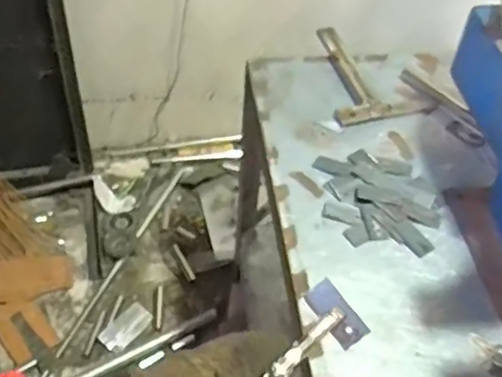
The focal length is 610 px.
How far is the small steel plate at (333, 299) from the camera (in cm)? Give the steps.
Edges: (314, 286), (358, 341)
Actual size ≈ 5.0 cm
Size in the image = √((358 − 314)² + (341 − 286)²) = 70 px
Distance = focal length × actual size ÷ size in the image = 610 × 5.0 ÷ 70 = 43.6 cm
